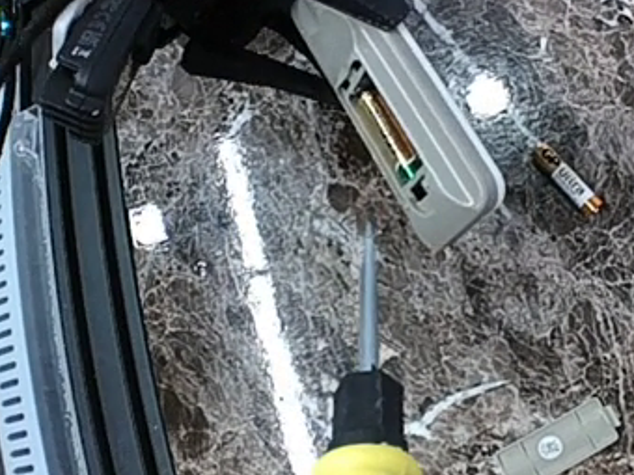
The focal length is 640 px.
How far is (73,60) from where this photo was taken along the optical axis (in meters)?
0.197

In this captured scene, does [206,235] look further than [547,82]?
Yes

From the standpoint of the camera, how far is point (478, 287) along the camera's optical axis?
0.990 feet

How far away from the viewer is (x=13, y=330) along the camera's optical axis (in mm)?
378

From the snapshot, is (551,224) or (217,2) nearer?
(217,2)

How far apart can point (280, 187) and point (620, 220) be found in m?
0.178

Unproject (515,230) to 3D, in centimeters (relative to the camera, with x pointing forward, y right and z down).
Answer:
(30.2, 9.7, -0.3)

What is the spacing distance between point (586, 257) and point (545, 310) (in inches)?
1.28

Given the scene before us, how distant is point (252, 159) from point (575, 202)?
175mm

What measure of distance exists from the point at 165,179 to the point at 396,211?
5.48 inches

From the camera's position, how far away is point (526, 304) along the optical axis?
29.3 cm

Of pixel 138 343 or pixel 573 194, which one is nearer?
pixel 573 194

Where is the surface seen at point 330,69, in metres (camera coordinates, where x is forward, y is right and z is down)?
(0.263, 0.005, -0.071)

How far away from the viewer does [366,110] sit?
253 millimetres

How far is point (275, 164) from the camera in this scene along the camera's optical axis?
1.146 ft

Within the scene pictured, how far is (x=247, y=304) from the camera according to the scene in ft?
1.103

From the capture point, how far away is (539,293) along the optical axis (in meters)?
0.292

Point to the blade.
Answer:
(366, 298)
